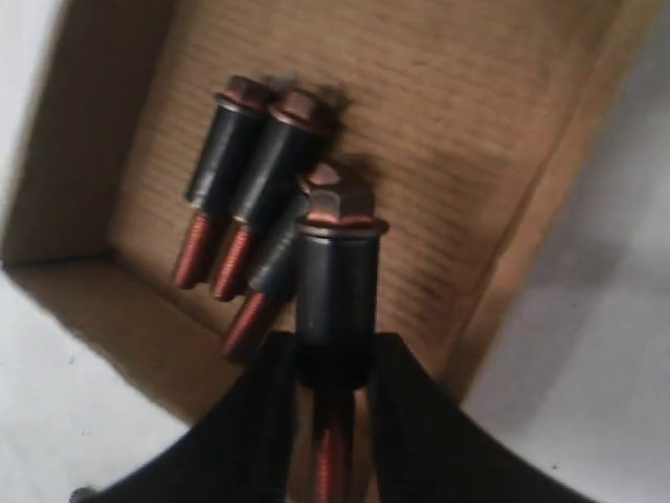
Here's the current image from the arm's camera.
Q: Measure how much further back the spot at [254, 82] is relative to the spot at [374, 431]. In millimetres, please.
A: approximately 56 mm
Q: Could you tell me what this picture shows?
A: A dark gripper holds a copper-coloured bolt with a black sleeve above an open cardboard box, where three similar bolts are lying.
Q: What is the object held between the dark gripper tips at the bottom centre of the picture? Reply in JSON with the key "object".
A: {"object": "copper-coloured bolt with a black sleeve"}
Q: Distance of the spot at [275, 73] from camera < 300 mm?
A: yes
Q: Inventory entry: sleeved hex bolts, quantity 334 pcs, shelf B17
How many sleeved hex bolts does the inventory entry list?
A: 334 pcs
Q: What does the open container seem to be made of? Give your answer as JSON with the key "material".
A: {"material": "cardboard"}
